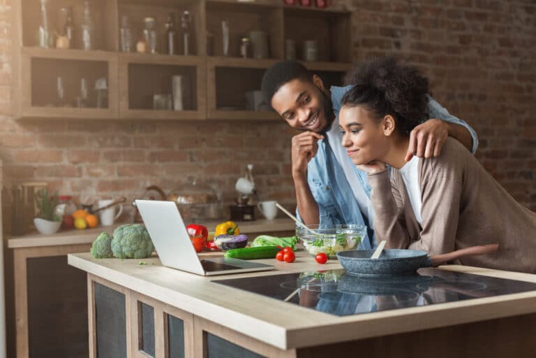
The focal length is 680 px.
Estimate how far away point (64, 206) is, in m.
4.309
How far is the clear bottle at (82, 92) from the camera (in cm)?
425.0
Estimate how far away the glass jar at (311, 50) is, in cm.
484.8
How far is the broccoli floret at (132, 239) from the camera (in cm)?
247.3
